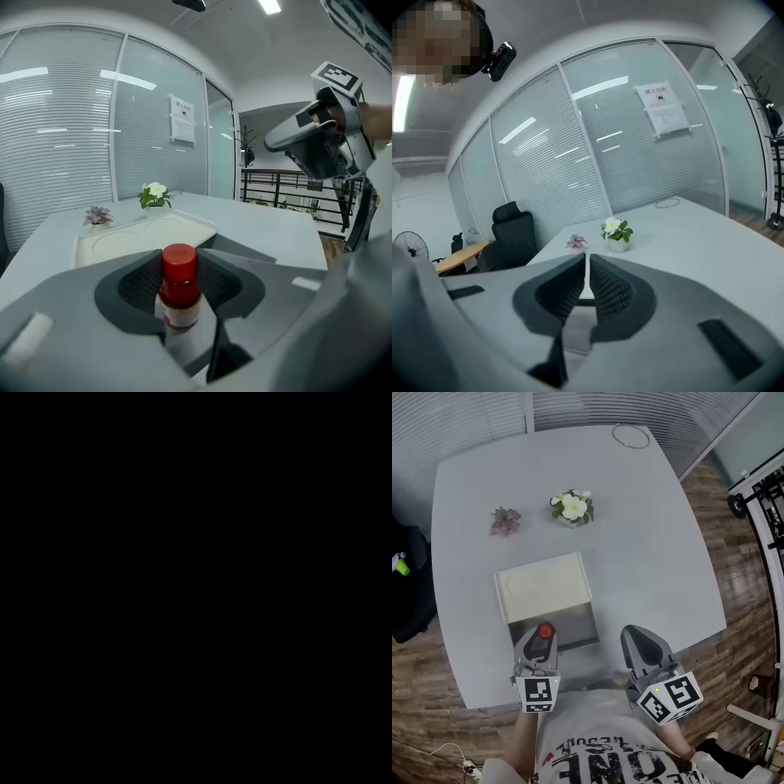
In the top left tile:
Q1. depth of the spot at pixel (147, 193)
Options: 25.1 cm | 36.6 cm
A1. 36.6 cm

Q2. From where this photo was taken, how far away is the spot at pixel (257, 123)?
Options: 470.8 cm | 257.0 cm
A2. 257.0 cm

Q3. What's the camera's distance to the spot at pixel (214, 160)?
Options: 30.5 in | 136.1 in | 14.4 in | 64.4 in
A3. 64.4 in

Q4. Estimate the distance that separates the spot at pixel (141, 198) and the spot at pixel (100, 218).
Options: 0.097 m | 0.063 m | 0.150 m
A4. 0.150 m

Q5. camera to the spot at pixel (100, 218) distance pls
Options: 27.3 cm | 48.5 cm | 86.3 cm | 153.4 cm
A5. 27.3 cm

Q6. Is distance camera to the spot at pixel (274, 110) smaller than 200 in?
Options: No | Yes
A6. Yes

